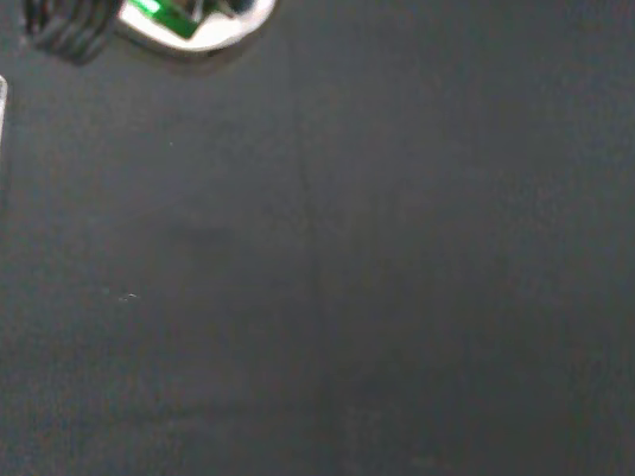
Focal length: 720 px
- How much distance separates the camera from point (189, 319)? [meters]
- around 0.38 meters
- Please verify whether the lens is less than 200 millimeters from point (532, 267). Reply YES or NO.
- NO
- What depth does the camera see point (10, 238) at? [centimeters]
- around 39 centimeters
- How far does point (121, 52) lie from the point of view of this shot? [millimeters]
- around 447 millimeters
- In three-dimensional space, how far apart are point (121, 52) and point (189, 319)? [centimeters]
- around 18 centimeters
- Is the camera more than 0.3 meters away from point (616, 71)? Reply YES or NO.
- YES
